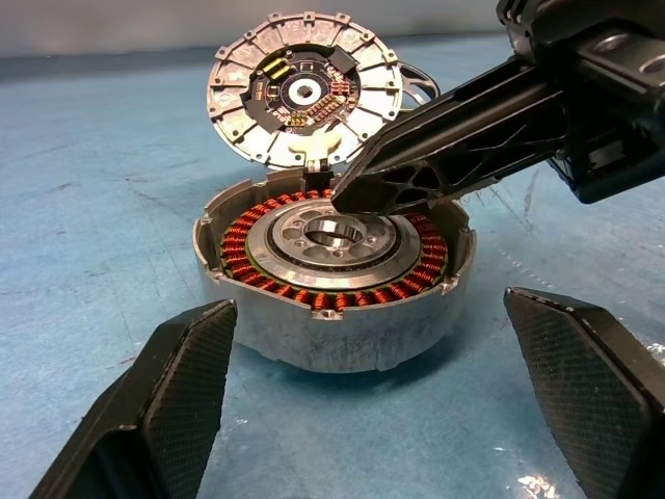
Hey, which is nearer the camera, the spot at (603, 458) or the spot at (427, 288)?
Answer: the spot at (603, 458)
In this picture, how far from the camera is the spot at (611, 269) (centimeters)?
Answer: 17.9 cm
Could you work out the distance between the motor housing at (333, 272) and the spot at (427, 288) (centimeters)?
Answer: 2.9 cm
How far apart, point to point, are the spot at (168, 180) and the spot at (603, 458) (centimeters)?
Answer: 23.7 cm
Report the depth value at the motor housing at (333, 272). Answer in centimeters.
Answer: 12.8 cm
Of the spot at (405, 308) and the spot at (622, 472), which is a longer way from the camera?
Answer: the spot at (405, 308)
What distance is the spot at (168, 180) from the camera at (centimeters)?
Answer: 24.1 cm
